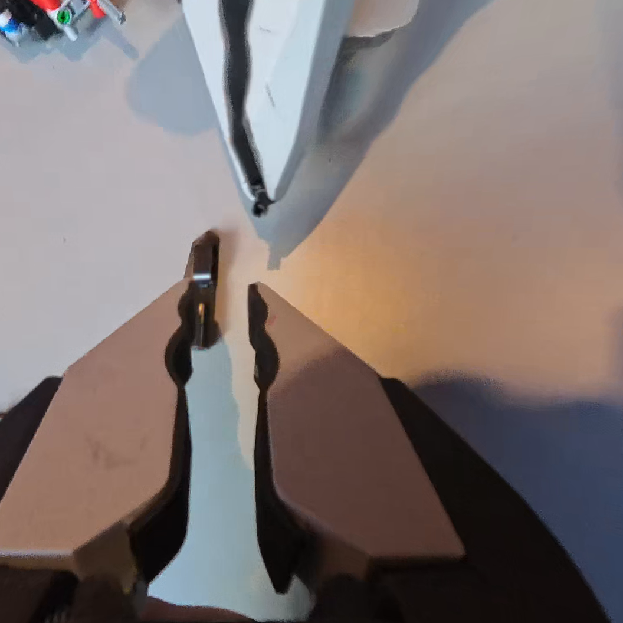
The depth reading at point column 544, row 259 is 170 mm.
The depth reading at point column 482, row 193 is 177 mm.
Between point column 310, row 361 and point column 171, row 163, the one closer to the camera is point column 310, row 361.
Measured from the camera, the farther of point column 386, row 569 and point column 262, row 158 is point column 262, row 158.
